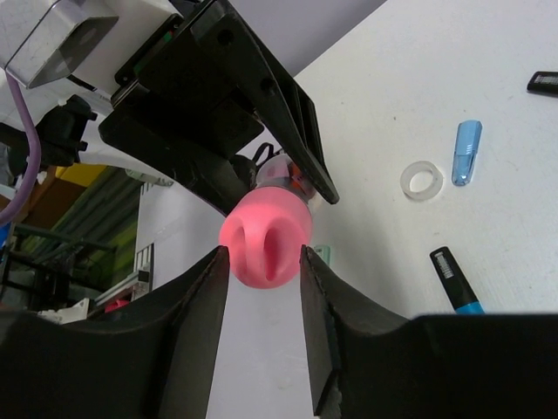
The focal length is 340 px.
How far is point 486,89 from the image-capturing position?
1.457 ft

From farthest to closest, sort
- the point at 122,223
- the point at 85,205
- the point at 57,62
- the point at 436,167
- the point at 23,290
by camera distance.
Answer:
the point at 85,205
the point at 122,223
the point at 23,290
the point at 436,167
the point at 57,62

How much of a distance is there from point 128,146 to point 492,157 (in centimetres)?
41.2

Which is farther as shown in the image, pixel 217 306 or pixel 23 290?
pixel 23 290

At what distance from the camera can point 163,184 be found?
997 millimetres

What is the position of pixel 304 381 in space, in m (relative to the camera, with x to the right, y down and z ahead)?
(0.037, 0.241, 0.492)

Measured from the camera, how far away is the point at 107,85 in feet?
0.605

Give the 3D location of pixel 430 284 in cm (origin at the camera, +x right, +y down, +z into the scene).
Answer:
(18.6, 8.5, 41.8)

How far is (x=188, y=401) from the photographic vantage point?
0.274ft

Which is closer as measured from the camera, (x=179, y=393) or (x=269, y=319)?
(x=179, y=393)

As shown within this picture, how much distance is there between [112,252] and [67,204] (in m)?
1.859

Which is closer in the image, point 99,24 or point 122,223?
point 99,24

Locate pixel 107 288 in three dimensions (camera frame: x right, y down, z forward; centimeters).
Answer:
(-152.7, 65.5, 301.6)

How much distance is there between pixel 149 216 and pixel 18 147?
60.1 centimetres

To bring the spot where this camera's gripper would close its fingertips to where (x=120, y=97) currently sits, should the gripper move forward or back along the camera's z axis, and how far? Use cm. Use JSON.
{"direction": "forward", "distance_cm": 3.6}

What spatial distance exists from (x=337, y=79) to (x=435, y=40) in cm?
17.9

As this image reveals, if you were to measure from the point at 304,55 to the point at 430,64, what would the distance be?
314 mm

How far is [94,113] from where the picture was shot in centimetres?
47.8

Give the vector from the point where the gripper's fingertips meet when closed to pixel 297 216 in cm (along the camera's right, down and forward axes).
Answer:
(1.5, -1.6, 0.9)

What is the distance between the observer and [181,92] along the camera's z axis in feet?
0.628

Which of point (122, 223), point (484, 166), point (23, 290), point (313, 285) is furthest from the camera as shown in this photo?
point (122, 223)

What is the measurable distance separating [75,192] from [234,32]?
491.6 cm

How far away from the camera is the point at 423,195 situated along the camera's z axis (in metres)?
0.448

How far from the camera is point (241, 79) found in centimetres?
17.7

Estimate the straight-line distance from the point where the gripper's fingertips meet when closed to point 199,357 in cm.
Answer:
6.2

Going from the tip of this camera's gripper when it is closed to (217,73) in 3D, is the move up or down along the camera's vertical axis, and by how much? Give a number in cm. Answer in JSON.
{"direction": "up", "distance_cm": 9.6}

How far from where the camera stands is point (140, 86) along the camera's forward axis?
0.185 metres
